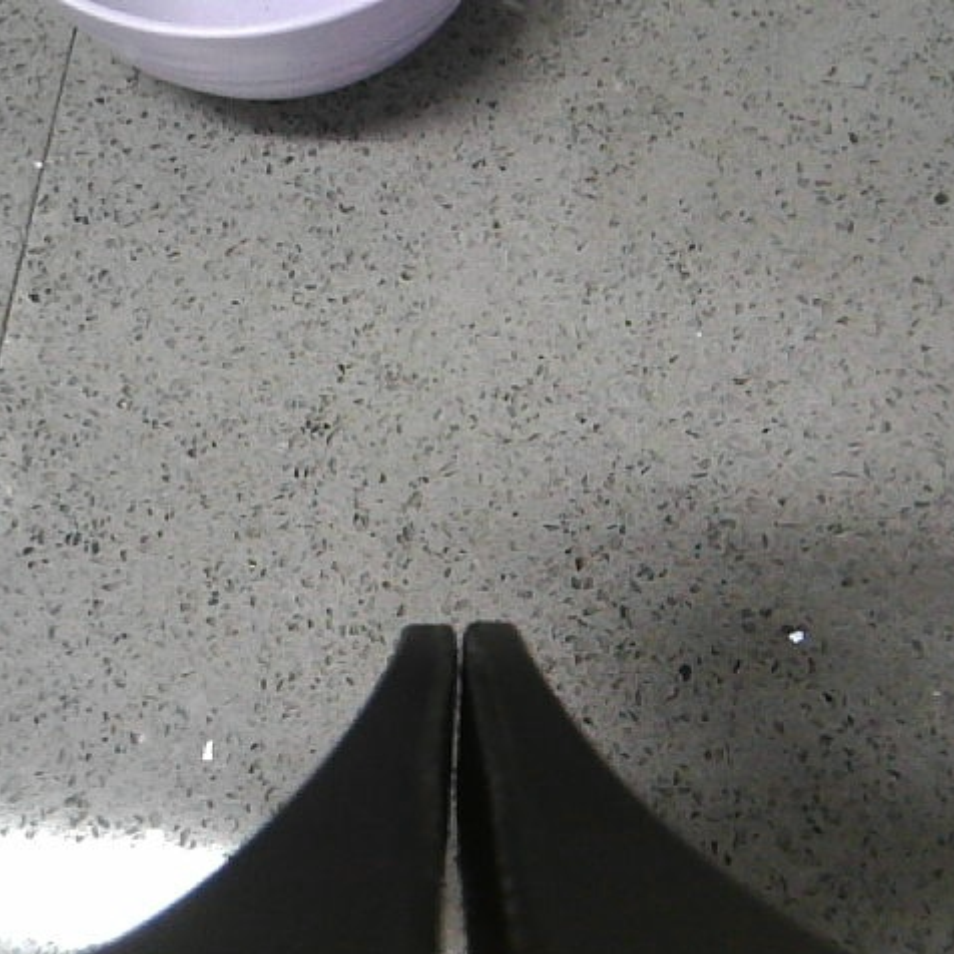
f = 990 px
How far the fingers are from the bowl? Round it. Tell me briefly. Distance from the fingertips to the bowl: 16 cm.
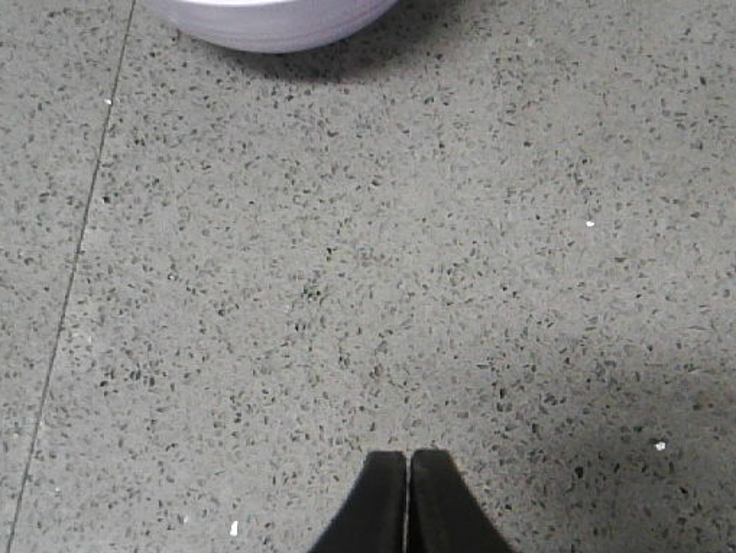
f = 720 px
How far the fingers are from the bowl? Round it. Tell me briefly. Distance from the fingertips to the bowl: 17 cm.
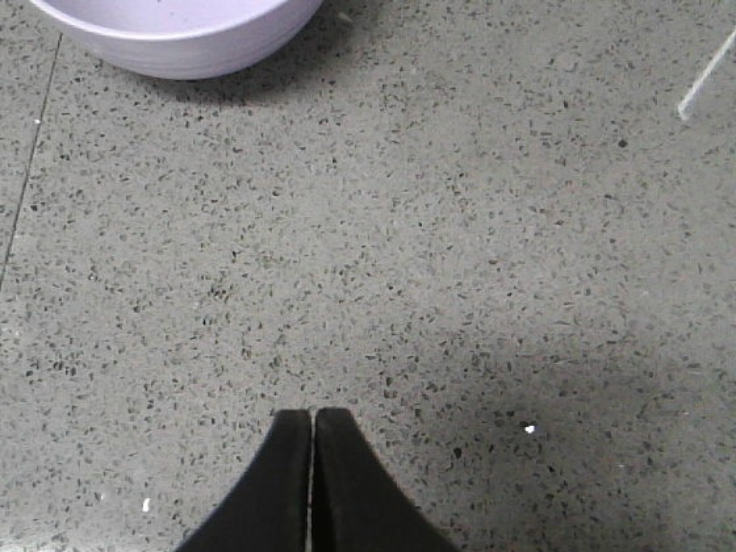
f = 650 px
How far the fingers are from the bowl? Round it. Tell me briefly. Distance from the fingertips to the bowl: 16 cm.
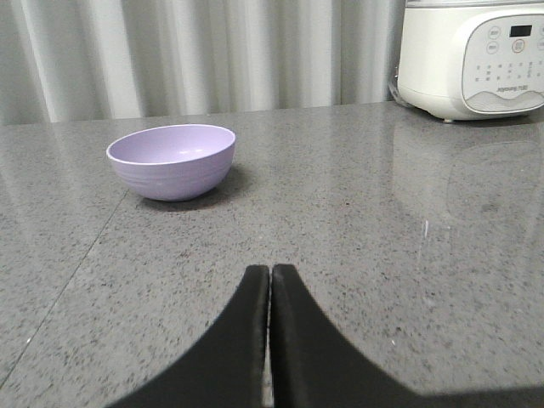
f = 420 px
How far the fingers are from the bowl? Round it. Tell me briefly. Distance from the fingertips to the bowl: 40 cm.
